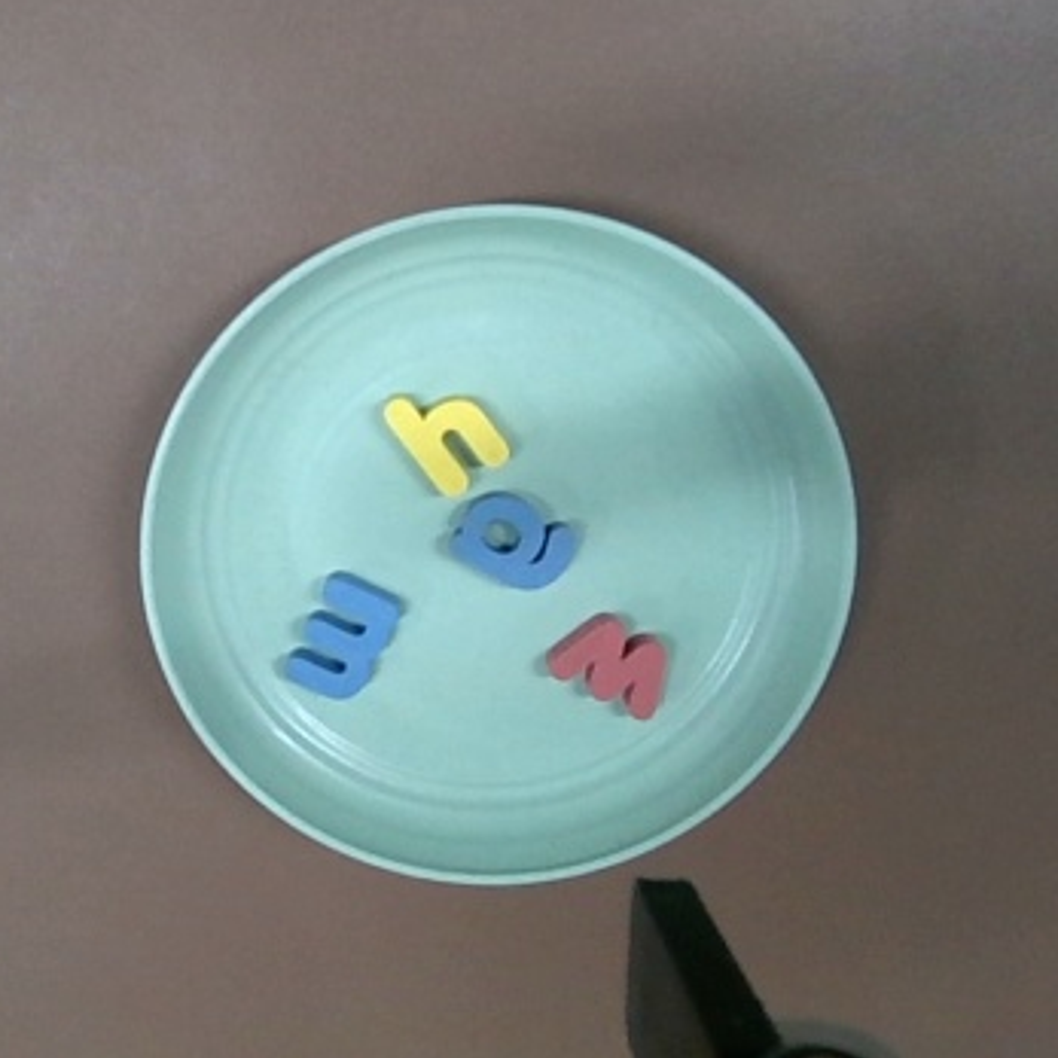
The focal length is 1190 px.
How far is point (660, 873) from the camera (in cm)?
38.3
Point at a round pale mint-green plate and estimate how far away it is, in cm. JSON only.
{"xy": [666, 422], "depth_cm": 33.9}
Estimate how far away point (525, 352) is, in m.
0.34
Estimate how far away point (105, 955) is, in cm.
40.0
